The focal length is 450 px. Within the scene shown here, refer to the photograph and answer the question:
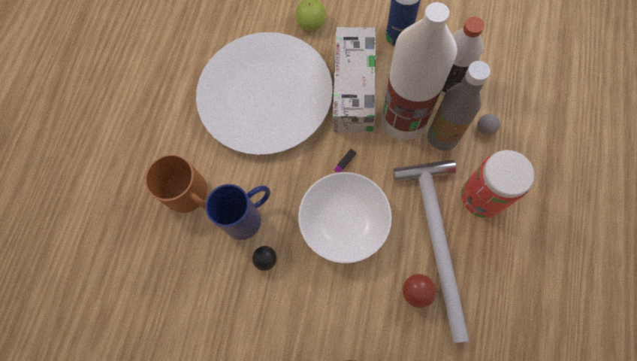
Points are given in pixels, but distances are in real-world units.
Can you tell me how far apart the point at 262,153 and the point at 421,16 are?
44.7 cm

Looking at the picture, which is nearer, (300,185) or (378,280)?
(378,280)

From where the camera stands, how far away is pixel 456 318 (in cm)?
72.3

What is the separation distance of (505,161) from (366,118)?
0.246 metres

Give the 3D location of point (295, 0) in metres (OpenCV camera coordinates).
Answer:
(-0.049, -0.388, 0.962)

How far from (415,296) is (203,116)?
0.510 metres

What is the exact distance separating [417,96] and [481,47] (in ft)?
0.543

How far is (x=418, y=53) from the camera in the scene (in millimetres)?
611

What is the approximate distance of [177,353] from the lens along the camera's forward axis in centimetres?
75.0

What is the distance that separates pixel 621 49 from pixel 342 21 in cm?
56.0

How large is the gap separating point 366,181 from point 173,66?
18.64 inches

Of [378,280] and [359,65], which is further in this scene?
[359,65]

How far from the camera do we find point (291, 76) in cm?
90.0

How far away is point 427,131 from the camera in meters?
0.854

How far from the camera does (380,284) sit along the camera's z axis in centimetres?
77.0

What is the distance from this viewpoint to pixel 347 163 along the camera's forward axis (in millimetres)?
833

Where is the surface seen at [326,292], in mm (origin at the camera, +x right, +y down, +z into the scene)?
(14, 194, 770)

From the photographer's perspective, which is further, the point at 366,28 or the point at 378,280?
the point at 366,28

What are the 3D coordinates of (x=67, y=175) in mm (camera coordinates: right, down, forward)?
(-484, -9, 860)

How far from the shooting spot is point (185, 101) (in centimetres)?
89.7

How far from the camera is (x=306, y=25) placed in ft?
2.945
